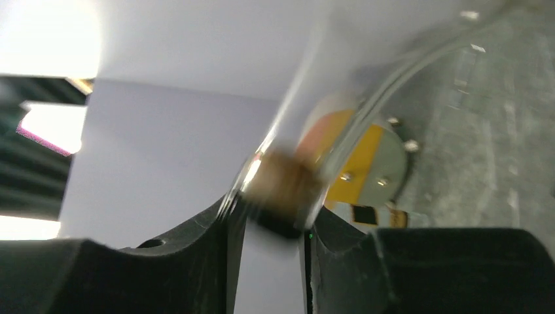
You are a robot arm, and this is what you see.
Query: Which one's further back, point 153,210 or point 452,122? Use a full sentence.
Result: Of point 153,210 and point 452,122, the camera is farther from point 153,210.
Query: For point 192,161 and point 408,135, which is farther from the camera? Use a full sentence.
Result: When point 192,161 and point 408,135 are compared by camera distance, the farther is point 192,161.
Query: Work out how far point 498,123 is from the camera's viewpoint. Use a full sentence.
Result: Point 498,123 is at a depth of 37.9 cm.
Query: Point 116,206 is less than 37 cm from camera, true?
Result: no
